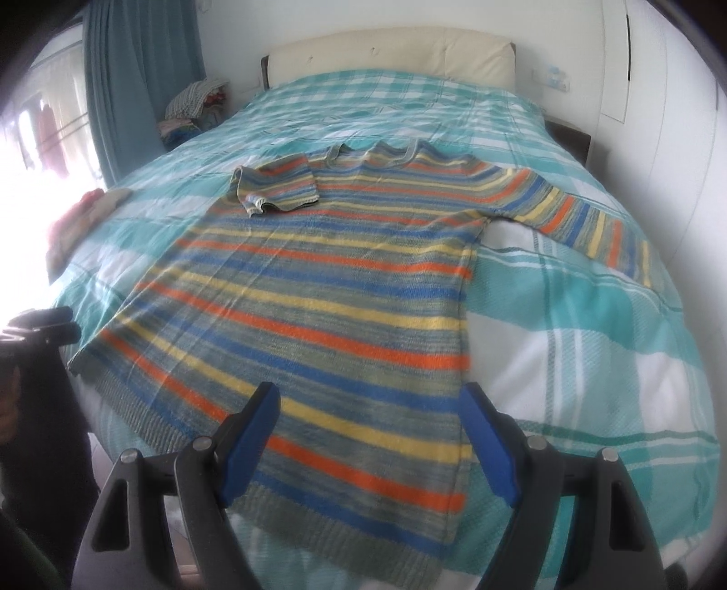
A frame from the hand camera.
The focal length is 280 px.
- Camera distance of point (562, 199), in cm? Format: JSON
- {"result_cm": 29.4}
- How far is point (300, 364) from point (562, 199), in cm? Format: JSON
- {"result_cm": 38.6}
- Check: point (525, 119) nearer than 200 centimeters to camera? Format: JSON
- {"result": true}
